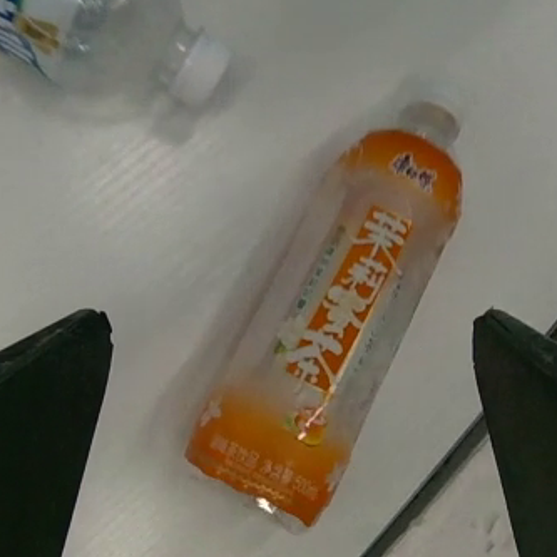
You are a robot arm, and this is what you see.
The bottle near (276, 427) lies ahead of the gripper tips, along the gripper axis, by 2.3 centimeters.
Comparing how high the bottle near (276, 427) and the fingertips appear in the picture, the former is lower.
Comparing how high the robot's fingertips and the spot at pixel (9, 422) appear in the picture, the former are higher.
